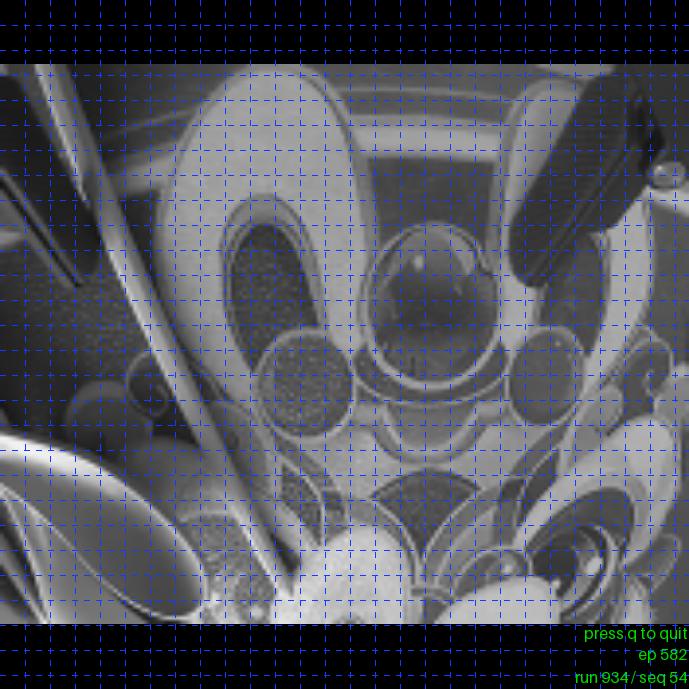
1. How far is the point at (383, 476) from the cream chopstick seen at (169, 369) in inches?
2.5 inches
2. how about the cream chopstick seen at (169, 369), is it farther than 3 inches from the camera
Yes
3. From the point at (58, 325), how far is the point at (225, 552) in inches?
3.2 inches
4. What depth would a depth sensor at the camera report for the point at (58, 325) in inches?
4.6 inches
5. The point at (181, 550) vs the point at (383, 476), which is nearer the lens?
The point at (181, 550)
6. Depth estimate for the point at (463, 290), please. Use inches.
4.9 inches
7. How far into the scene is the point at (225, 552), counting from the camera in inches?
5.4 inches
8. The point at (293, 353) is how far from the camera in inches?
4.9 inches
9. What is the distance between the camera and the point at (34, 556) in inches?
4.7 inches
